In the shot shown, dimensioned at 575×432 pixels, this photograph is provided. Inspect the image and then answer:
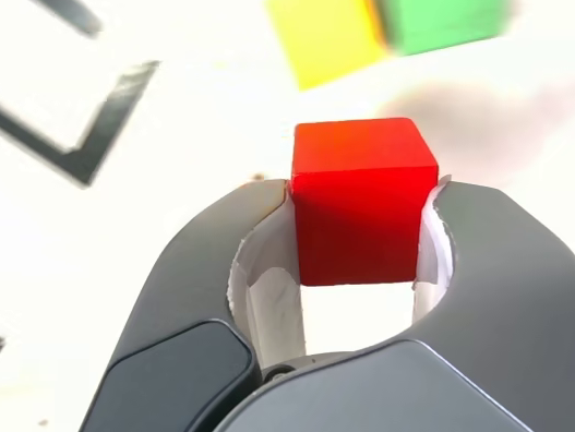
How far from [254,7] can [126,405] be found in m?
0.192

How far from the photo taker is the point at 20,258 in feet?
0.959

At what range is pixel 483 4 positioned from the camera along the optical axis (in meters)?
0.160

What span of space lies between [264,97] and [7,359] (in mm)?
304

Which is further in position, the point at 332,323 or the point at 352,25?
the point at 332,323

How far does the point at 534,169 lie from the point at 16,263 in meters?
0.333

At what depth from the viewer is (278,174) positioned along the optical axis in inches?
9.64

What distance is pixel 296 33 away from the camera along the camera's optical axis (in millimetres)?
172

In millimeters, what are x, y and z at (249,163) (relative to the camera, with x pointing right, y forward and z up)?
(-22, 243, 30)

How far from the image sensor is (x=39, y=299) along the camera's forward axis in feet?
1.013

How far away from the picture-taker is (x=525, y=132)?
220 millimetres

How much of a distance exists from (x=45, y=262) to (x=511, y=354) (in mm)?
306

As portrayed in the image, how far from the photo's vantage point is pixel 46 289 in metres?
0.304

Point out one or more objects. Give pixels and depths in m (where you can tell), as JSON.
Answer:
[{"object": "red cube", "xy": [363, 198]}, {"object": "yellow cube", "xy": [323, 25], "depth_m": 0.169}]

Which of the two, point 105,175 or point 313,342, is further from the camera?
point 313,342

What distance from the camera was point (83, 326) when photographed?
31.8 cm

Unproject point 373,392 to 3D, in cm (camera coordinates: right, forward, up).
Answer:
(1.1, 5.6, -2.3)

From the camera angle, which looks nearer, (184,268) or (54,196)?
(184,268)
